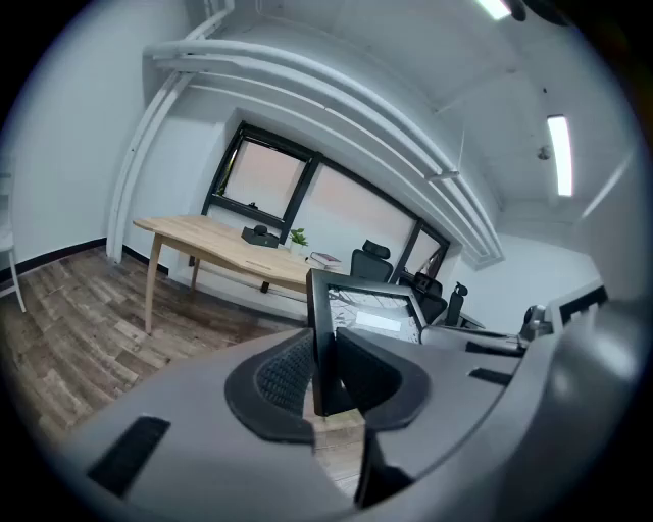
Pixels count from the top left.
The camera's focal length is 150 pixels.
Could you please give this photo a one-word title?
Office

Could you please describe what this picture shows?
A fisheye view of a white-walled room with a light wooden table by dark-framed windows, black chairs, pipes overhead and a grey surface with black gripper-like parts in the foreground.

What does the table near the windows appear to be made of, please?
It appears to be made of light-coloured wood.

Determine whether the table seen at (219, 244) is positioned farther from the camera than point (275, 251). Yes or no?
No.

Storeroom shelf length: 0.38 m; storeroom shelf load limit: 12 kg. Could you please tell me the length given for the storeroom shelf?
0.38 m

